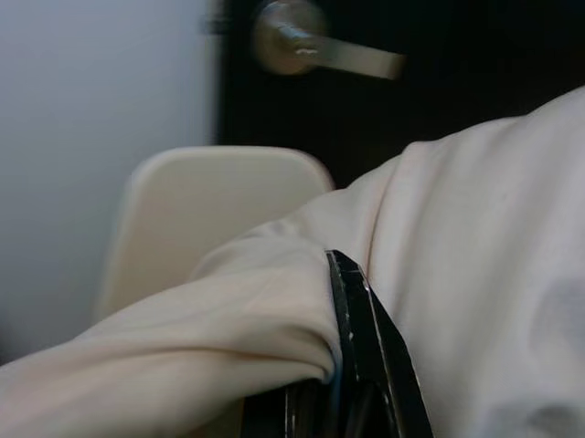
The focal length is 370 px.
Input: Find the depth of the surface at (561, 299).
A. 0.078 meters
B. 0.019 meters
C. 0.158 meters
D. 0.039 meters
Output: A. 0.078 meters
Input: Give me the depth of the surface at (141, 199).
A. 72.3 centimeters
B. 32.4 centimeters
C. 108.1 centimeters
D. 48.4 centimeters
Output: D. 48.4 centimeters
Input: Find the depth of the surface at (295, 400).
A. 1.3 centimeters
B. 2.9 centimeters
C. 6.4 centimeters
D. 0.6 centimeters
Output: C. 6.4 centimeters
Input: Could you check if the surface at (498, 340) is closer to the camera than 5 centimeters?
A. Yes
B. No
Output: B. No
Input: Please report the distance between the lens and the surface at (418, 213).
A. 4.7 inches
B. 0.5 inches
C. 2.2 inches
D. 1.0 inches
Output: A. 4.7 inches
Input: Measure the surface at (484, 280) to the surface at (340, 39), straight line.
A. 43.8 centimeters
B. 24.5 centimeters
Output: A. 43.8 centimeters
